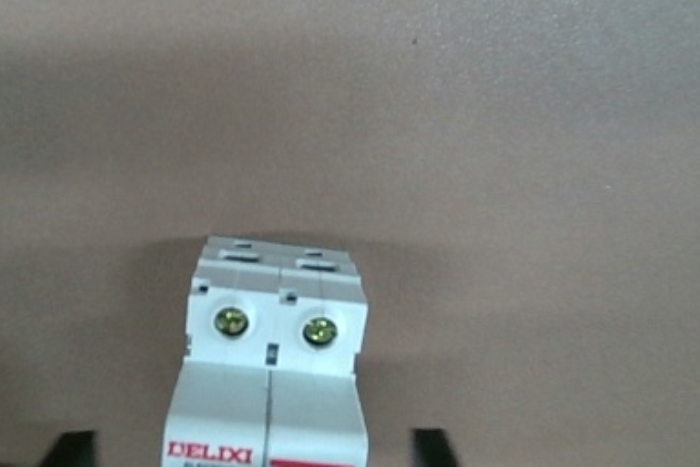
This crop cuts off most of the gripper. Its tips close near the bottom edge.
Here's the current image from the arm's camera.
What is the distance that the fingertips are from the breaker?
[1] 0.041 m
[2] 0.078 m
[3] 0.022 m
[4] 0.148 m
1
